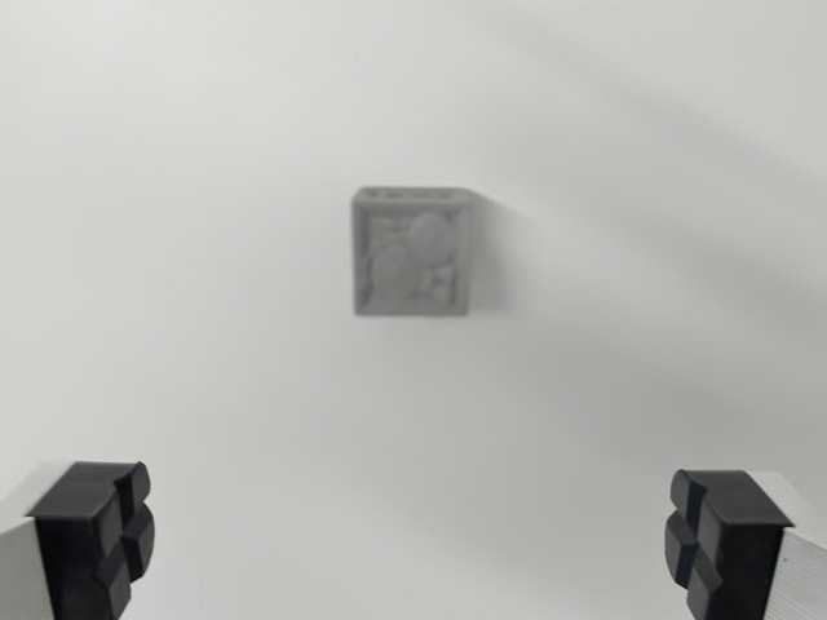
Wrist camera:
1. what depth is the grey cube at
~0.293 meters.
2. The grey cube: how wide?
~0.052 meters.
